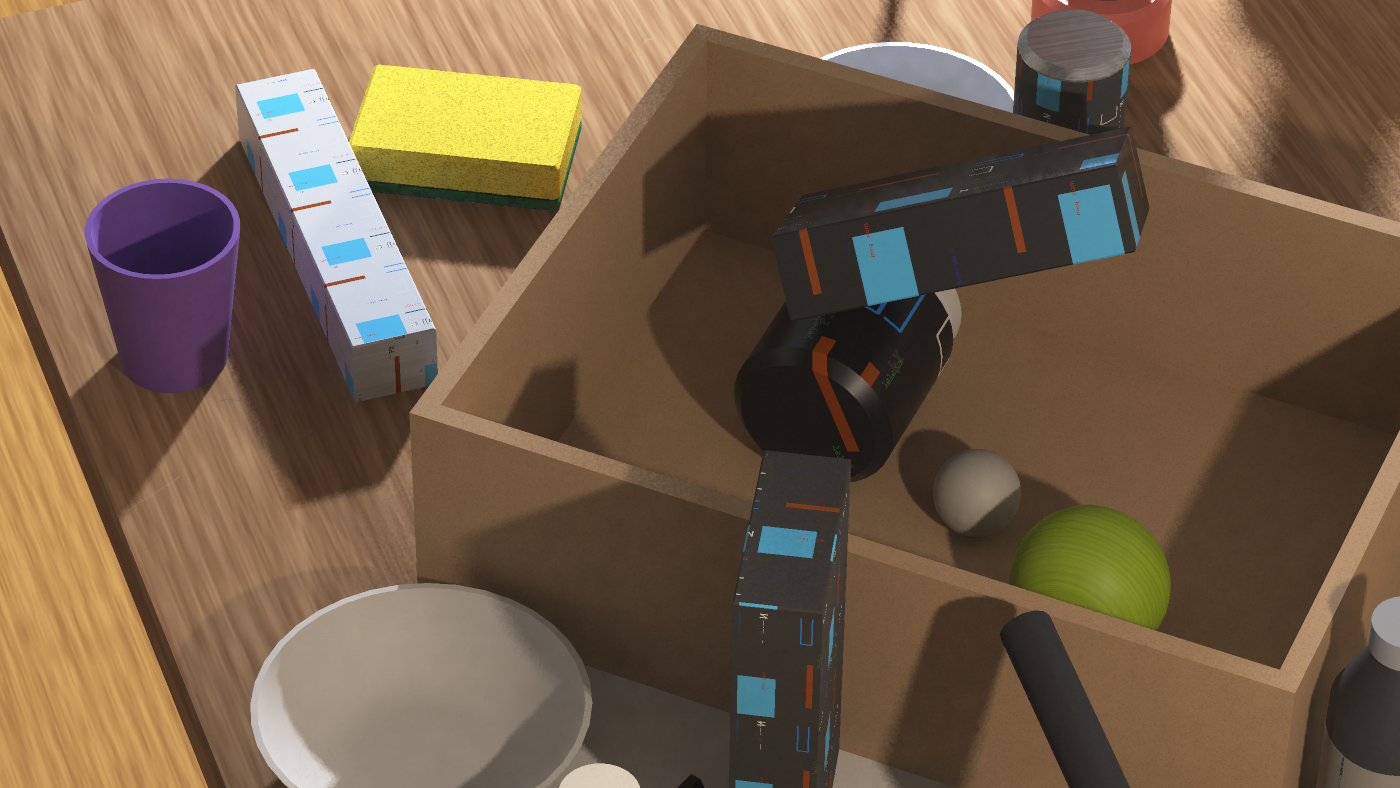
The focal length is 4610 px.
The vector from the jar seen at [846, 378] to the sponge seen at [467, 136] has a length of 0.3 m.
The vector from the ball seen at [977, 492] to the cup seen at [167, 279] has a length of 0.4 m.
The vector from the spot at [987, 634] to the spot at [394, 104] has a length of 0.5 m.
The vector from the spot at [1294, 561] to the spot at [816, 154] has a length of 0.3 m.
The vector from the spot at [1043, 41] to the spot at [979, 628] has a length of 0.4 m.
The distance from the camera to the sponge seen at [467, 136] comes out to 2.3 m.
